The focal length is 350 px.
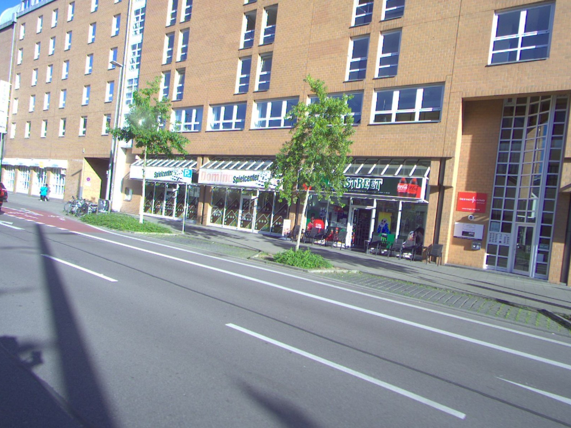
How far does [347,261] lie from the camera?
14.4 meters

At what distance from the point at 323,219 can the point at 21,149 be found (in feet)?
124

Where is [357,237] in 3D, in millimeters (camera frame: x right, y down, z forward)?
(4282, 1309, 20708)

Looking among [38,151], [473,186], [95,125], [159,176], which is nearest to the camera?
[473,186]

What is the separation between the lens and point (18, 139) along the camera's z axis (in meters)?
40.9

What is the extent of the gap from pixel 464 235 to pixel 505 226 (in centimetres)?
372

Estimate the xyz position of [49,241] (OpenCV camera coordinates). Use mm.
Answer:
(-7275, 821, 11097)

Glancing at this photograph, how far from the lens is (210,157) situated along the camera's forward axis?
24.3 meters

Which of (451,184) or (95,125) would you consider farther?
(95,125)

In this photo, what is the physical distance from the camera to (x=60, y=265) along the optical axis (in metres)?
7.56

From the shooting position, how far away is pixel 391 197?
53.0 ft

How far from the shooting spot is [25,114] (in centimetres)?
4034

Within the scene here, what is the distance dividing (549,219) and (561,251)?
9.58 ft

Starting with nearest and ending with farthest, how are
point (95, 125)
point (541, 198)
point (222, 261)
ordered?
1. point (222, 261)
2. point (541, 198)
3. point (95, 125)

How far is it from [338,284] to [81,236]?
32.3ft

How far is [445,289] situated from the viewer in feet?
34.6

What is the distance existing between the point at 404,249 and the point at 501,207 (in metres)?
5.16

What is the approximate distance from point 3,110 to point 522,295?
174ft

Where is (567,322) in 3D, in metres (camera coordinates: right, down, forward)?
(6.56, 2.44, 7.93)

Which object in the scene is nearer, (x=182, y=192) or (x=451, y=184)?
(x=451, y=184)

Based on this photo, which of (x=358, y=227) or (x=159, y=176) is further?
(x=159, y=176)

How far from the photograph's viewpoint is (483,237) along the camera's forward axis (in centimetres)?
1558

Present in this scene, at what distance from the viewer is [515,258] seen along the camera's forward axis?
1499 centimetres
